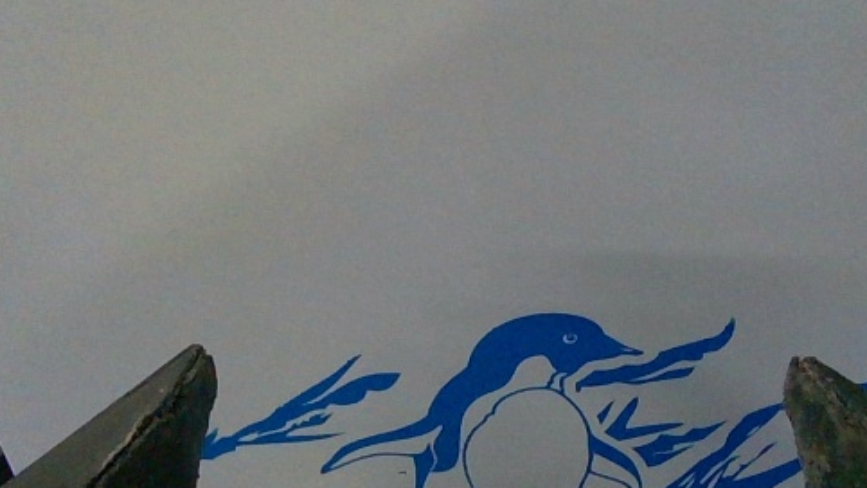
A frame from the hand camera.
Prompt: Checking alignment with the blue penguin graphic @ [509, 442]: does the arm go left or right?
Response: right

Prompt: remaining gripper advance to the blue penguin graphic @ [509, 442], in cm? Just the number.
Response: 9.2

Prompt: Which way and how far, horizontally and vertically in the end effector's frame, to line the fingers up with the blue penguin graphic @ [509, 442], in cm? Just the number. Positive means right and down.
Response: 1.6, 11.0

